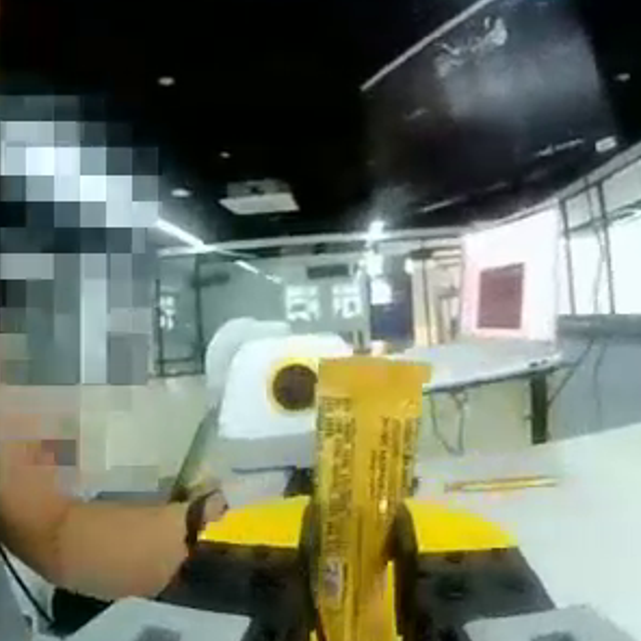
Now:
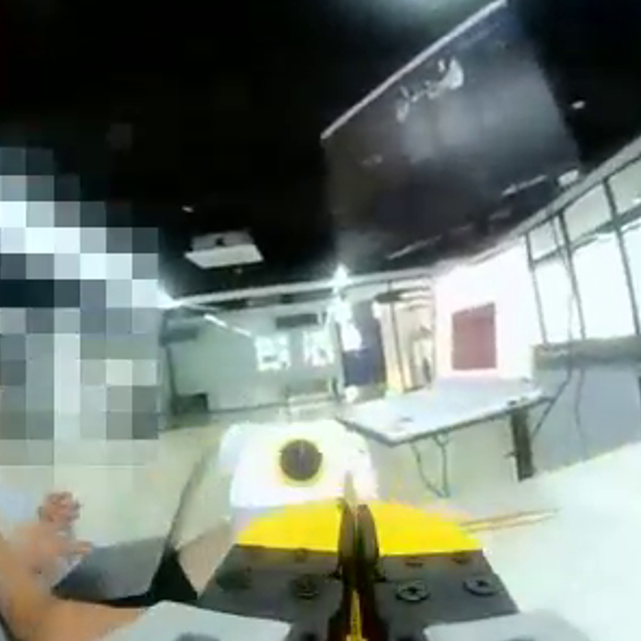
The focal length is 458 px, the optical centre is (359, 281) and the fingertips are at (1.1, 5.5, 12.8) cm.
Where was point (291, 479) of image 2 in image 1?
[283, 407]
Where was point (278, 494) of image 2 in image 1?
[268, 424]
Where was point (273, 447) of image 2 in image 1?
[268, 370]
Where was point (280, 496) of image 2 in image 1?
[270, 427]
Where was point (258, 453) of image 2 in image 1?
[251, 377]
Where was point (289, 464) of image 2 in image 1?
[282, 390]
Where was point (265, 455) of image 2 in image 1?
[258, 380]
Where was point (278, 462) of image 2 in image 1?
[271, 387]
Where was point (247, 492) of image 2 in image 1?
[237, 421]
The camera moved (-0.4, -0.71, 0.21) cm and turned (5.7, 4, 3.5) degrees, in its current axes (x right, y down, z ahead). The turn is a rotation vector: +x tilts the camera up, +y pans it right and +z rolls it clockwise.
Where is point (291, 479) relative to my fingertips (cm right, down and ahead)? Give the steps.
Match in image 1: (283, 407)
Lens distortion: too large to triangulate
Estimated depth: about 21.3 cm
Right of the camera: about -3.4 cm
Down from the camera: about 9.9 cm
From the fingertips = (right, down, depth) - fingertips = (-3.4, 9.9, 21.3) - (1.1, 5.5, 12.8) = (-4.5, 4.4, 8.5) cm
Would the fingertips close on that exact spot? no
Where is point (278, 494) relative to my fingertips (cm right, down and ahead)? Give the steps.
Match in image 1: (268, 424)
Lens distortion: too large to triangulate
Estimated depth: about 20.8 cm
Right of the camera: about -4.1 cm
Down from the camera: about 10.6 cm
From the fingertips = (right, down, depth) - fingertips = (-4.1, 10.6, 20.8) - (1.1, 5.5, 12.8) = (-5.2, 5.1, 8.0) cm
Would the fingertips close on that exact spot? no
